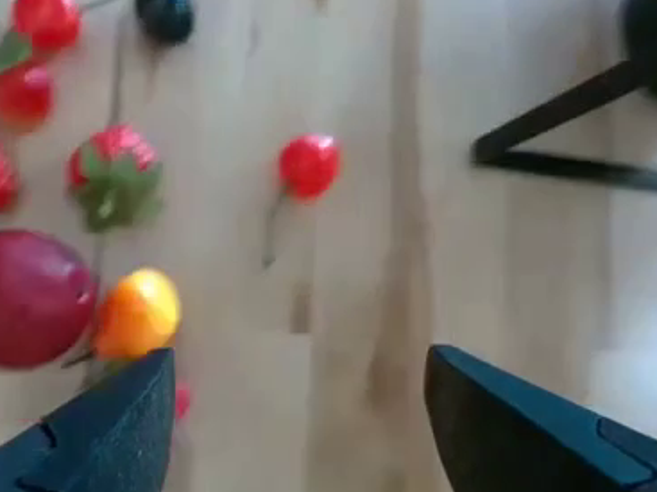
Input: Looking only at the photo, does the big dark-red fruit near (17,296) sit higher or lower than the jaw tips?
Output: higher
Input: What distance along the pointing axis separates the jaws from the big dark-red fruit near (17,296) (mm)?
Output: 71 mm
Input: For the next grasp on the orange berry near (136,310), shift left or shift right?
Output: left
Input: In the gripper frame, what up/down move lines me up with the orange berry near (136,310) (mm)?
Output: down 24 mm
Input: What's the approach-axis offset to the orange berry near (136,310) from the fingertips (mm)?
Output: 87 mm
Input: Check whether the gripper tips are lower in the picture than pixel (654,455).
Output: no
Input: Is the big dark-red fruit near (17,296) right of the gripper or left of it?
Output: left
